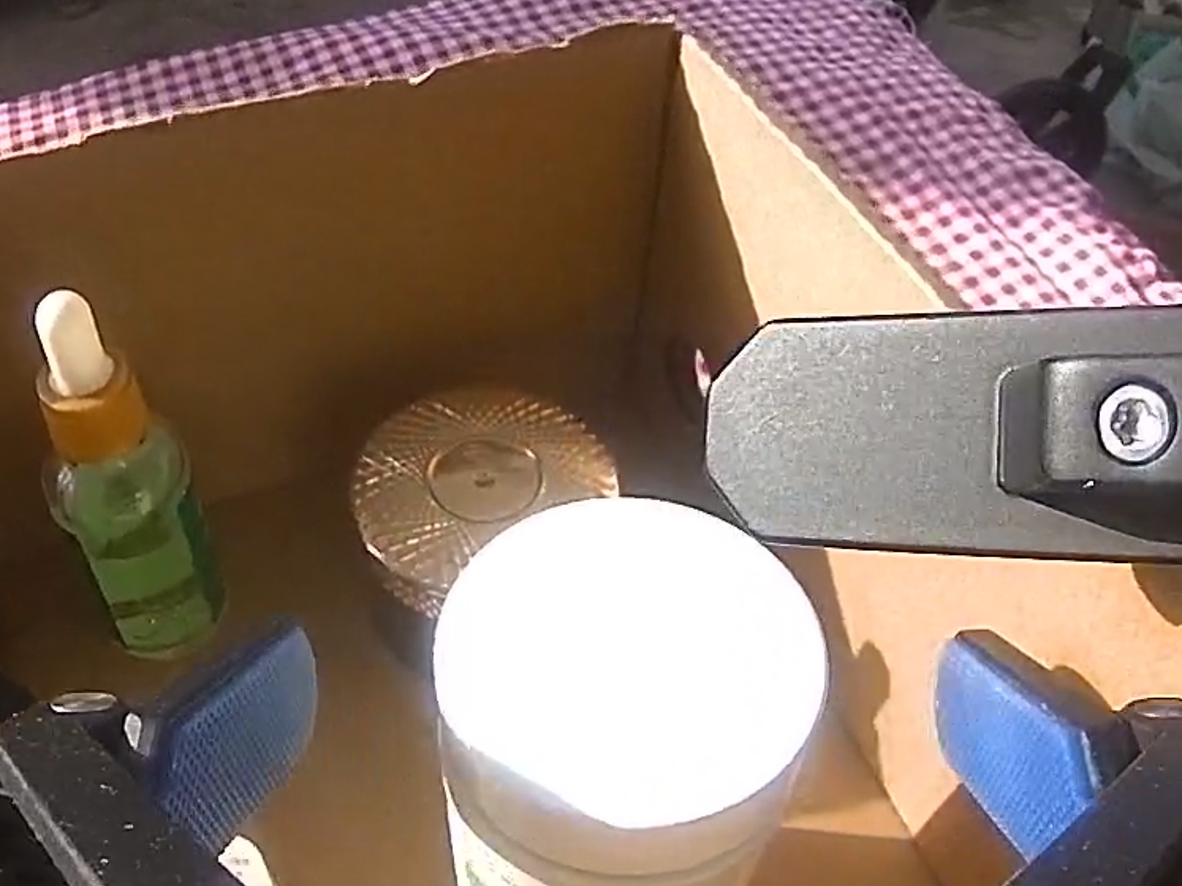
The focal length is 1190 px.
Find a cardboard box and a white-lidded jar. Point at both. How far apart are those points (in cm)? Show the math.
Cardboard box: at (339, 209), depth ≈ 23.7 cm
White-lidded jar: at (632, 684), depth ≈ 14.0 cm
Offset in the image plane ≈ 9.2 cm
Depth offset = 23.7 − 14.0 = 9.7 cm
Total distance = √(offset in the image plane² + depth offset²) = √(9.2² + 9.7²) = 13.4 cm
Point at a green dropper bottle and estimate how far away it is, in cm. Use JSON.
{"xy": [125, 502], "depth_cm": 21.5}
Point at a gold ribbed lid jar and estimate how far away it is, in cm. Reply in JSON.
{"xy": [481, 486], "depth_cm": 23.7}
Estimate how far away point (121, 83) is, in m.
0.42
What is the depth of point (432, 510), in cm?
23.2
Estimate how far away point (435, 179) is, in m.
0.24
